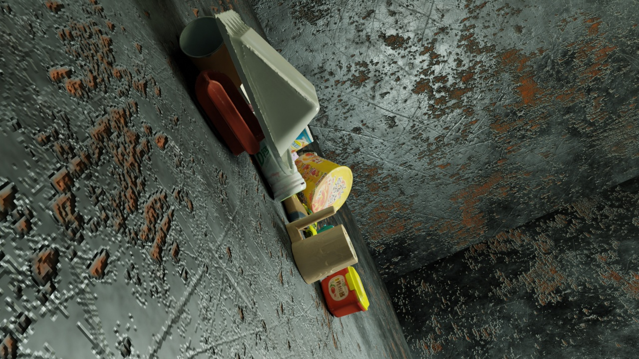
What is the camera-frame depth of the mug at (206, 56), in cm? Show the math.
Opposite edges: (209, 16), (238, 87)
True span across the line of sight ~ 12.9 cm
Span in the image = sqrt((238 - 209)**2 + (87 - 16)**2) = 77 px
Focal length ~ 460 px
Distance = focal length * true span / span in the image = 460 * 12.9 / 77 = 77.1 cm
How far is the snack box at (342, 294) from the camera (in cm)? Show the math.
Opposite edges: (336, 272), (352, 313)
True span across the line of sight ~ 9.4 cm
Span in the image = sqrt((352 - 336)**2 + (313 - 272)**2) = 44 px
Distance = focal length * true span / span in the image = 460 * 9.4 / 44 = 98.3 cm
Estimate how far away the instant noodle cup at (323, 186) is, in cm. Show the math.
Opposite edges: (313, 152), (313, 212)
True span across the line of sight ~ 14.4 cm
Span in the image = 212 - 152 = 60 px
Distance = focal length * true span / span in the image = 460 * 14.4 / 60 = 110.4 cm
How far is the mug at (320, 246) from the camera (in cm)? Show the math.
Opposite edges: (308, 215), (332, 274)
True span across the line of sight ~ 12.1 cm
Span in the image = sqrt((332 - 308)**2 + (274 - 215)**2) = 64 px
Distance = focal length * true span / span in the image = 460 * 12.1 / 64 = 87.0 cm
